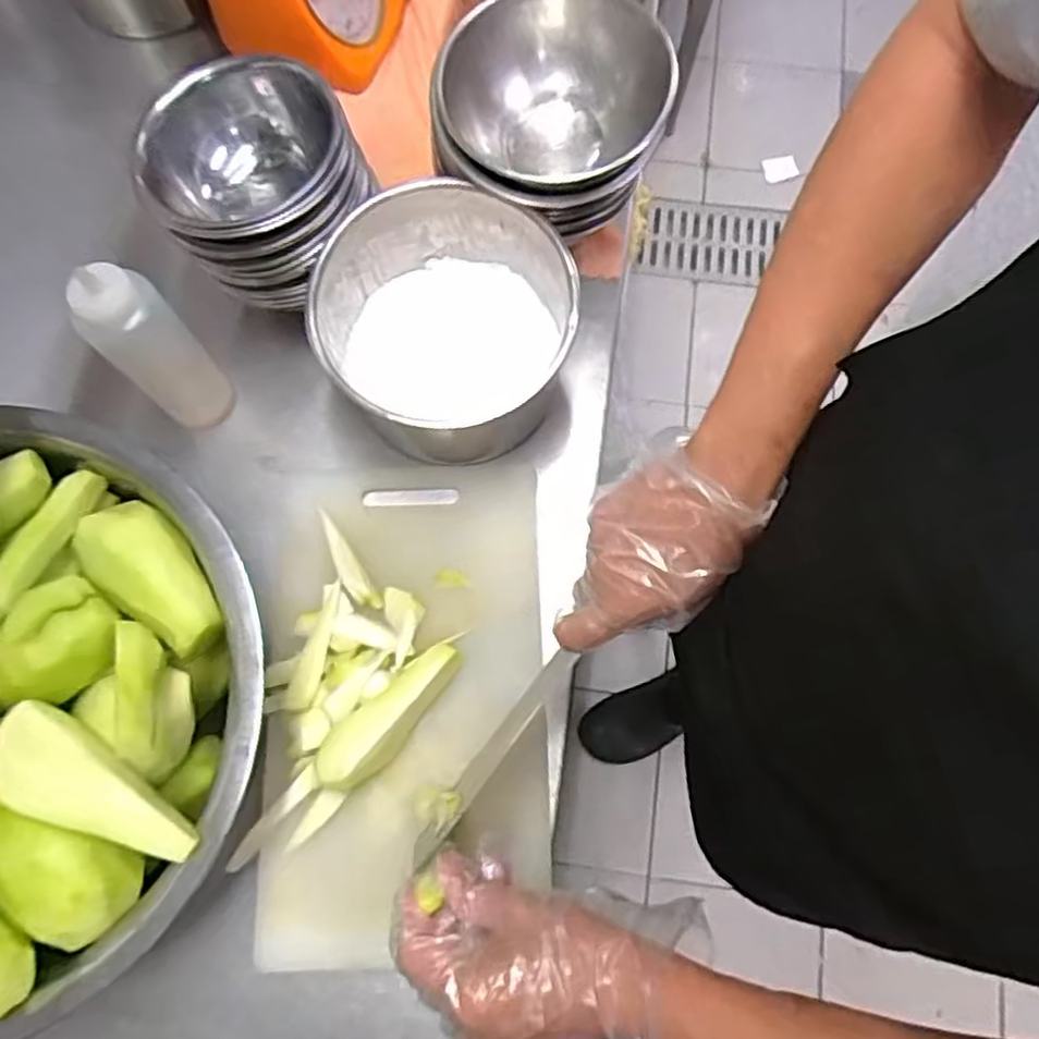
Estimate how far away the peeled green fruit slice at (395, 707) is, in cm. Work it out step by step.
Endpoints: (316, 778), (459, 659)
Actual size ≈ 13.7 cm
Size in the image = √((459 - 316)² + (778 - 659)²) = 186 px
Focal length ≈ 750 px
Depth = focal length · actual size / size in the image = 750 · 13.7 / 186 = 55.2 cm
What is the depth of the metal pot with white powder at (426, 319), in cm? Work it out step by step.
Endpoints: (441, 179), (441, 464)
Actual size ≈ 22.8 cm
Size in the image = 464 - 179 = 285 px
Depth = focal length · actual size / size in the image = 750 · 22.8 / 285 = 60.0 cm
